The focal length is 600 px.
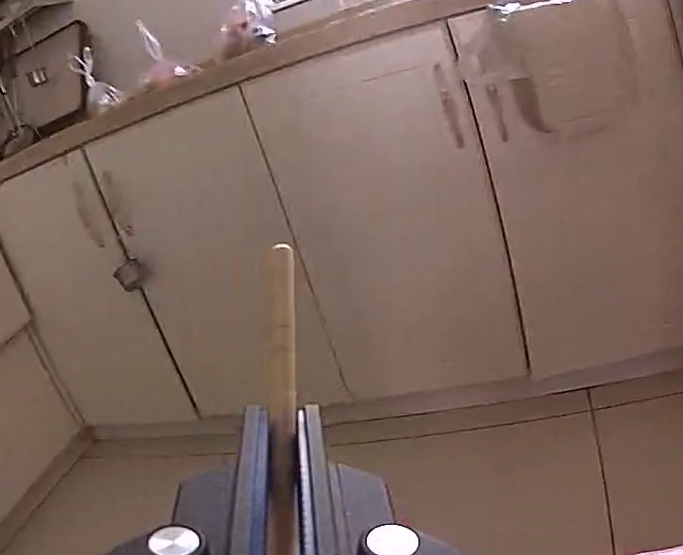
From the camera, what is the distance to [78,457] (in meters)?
1.416

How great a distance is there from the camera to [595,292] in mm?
1007

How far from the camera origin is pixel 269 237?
43.48 inches

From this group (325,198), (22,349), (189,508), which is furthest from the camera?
(22,349)

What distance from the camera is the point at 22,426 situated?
1.254 m

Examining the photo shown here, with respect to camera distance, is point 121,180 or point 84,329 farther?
point 84,329

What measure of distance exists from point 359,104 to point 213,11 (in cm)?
73.6

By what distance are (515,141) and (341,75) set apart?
0.303 meters

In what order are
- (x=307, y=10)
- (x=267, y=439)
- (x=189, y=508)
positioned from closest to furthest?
1. (x=189, y=508)
2. (x=267, y=439)
3. (x=307, y=10)

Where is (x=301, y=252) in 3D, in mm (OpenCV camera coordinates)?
(-74, -46, 1103)

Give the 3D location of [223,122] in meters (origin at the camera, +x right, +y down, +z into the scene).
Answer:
(-0.207, -0.277, 1.028)

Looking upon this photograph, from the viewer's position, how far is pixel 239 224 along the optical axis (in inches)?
43.55

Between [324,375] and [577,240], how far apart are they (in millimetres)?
567

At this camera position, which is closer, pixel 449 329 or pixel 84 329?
pixel 449 329

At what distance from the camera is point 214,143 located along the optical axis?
104.7 cm

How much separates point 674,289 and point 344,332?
63.5cm

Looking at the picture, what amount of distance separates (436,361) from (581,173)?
1.485ft

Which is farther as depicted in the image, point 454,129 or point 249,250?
point 249,250

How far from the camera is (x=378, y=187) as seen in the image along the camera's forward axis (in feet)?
3.341

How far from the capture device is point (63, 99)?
4.892ft

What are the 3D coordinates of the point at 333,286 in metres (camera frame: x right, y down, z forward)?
(-0.015, 0.017, 1.120)

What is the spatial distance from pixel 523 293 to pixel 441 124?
33.3 centimetres

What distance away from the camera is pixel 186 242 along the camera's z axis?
3.757 ft
